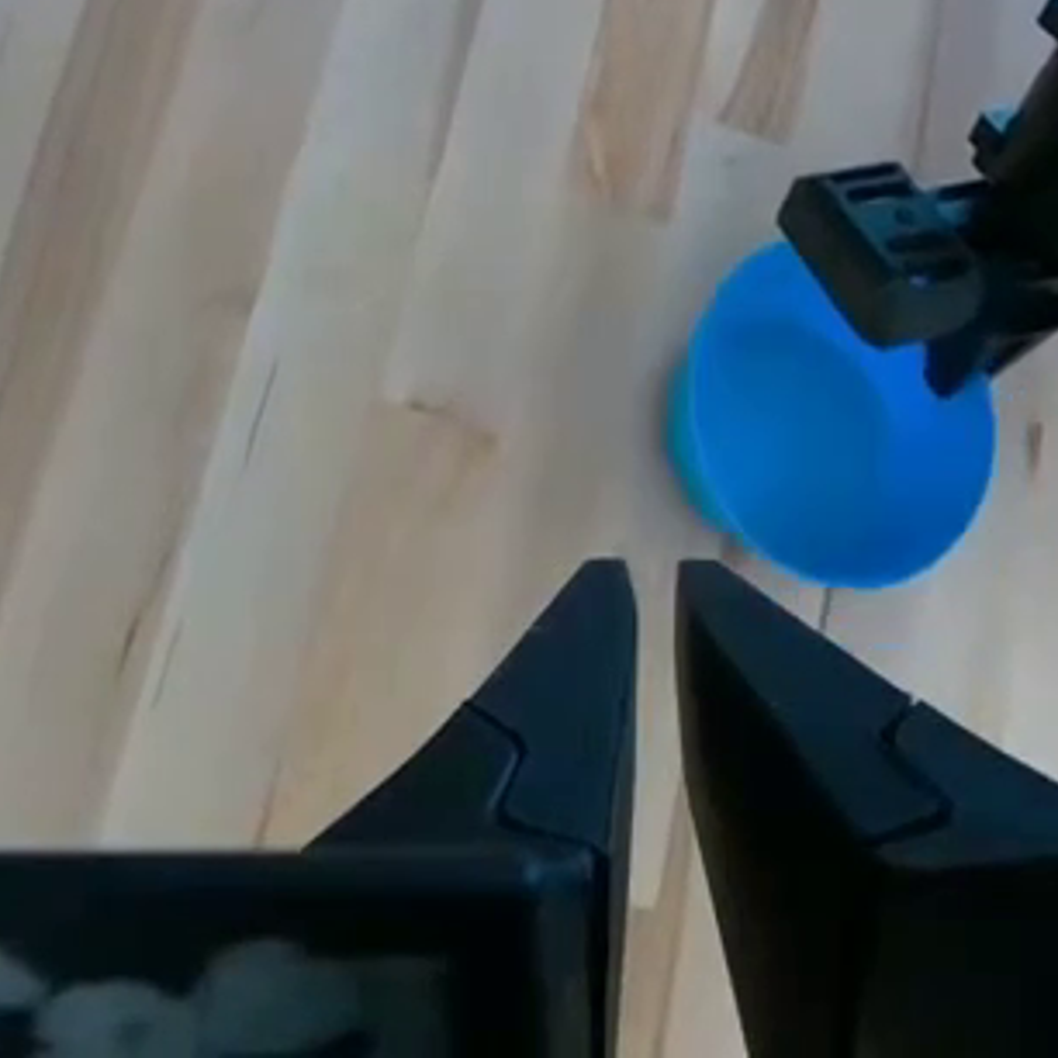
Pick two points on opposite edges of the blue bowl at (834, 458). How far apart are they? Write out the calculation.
Physical size ≈ 11.8 cm
Edge pixels: (691, 346), (967, 532)
Apparent size = √((967 − 691)² + (532 − 346)²) = 333 px
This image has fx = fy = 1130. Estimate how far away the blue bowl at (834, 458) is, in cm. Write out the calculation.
Depth = focal length × physical size / apparent size = 1130 × 11.8 / 333 = 40.0 cm
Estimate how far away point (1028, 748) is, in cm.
43.1
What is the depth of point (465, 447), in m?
0.38
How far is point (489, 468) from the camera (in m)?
0.38
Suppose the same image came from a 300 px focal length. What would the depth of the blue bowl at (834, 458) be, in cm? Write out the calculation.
Depth = focal length × physical size / apparent size = 300 × 11.8 / 333 = 10.6 cm
